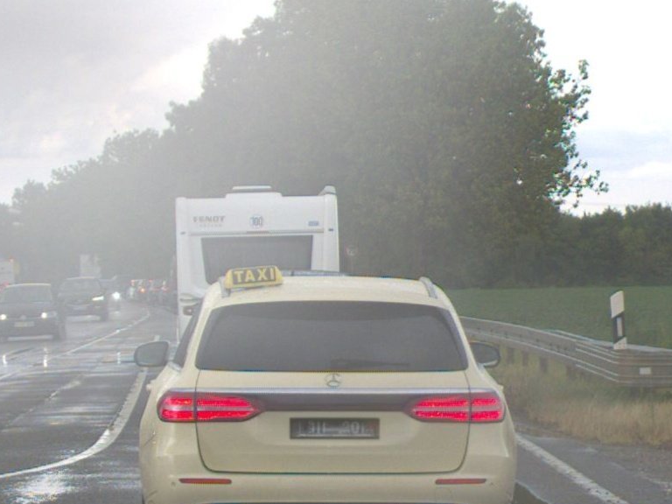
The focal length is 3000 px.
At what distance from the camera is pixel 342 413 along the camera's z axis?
45.5 feet

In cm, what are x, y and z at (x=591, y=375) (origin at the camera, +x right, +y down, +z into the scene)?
(282, 136, 3312)

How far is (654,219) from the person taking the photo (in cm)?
2859

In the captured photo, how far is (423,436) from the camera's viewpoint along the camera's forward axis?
542 inches

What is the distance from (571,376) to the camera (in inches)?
1316

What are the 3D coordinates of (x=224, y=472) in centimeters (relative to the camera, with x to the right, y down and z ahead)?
(-51, 101, 1373)

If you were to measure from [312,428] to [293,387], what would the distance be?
21 centimetres

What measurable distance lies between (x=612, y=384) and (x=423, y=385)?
17.1 m

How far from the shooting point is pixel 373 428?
13799 millimetres

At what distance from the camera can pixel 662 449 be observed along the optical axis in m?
24.6

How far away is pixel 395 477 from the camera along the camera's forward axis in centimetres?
1374

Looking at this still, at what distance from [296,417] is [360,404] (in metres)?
0.32

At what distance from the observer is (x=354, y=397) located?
13.7 metres

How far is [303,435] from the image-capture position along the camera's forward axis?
1375cm

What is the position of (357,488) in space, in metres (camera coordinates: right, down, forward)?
(0.10, 1.07, 13.64)
